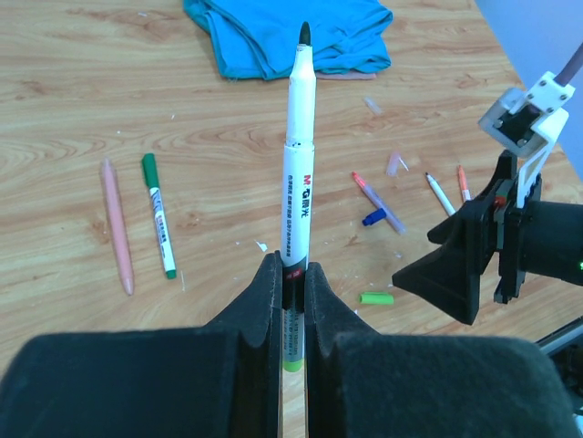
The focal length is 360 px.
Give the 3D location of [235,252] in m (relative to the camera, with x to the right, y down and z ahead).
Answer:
(-0.068, 0.033, 0.393)

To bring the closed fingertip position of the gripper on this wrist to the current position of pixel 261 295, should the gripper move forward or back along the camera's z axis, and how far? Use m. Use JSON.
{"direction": "back", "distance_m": 0.046}

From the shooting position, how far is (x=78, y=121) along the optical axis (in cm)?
38.8

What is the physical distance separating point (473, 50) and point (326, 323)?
77.9 cm

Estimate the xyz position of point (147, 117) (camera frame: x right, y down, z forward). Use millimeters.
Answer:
(-177, -123, 416)

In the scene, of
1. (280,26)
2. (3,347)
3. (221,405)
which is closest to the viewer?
(221,405)

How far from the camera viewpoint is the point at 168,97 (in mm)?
435

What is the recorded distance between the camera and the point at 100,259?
0.347m

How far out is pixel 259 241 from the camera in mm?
406

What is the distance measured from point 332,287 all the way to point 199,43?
1.207 ft

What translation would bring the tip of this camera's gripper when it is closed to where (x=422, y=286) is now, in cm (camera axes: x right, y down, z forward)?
(10.9, 3.6, 15.7)

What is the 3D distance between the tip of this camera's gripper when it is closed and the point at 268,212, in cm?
27.8

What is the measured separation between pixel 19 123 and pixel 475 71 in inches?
28.15

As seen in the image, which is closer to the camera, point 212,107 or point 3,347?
point 3,347

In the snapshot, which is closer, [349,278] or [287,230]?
[287,230]

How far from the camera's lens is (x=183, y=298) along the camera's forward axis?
0.358 meters

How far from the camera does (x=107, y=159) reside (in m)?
0.382

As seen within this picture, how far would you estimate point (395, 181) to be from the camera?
1.651 feet

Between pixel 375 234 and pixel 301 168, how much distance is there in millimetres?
365

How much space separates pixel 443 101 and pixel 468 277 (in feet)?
1.428

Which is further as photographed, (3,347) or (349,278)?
(349,278)

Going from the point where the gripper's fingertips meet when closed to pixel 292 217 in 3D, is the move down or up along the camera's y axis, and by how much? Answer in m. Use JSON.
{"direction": "up", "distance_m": 0.020}

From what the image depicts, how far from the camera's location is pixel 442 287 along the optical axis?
0.954 ft

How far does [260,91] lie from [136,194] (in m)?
0.219

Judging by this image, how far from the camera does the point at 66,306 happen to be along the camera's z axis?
0.324 meters

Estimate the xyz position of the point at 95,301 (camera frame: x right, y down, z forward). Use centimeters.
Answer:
(-19.1, 7.5, 33.3)

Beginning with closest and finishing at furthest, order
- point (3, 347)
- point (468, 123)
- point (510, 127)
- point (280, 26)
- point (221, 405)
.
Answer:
point (221, 405) → point (510, 127) → point (3, 347) → point (280, 26) → point (468, 123)
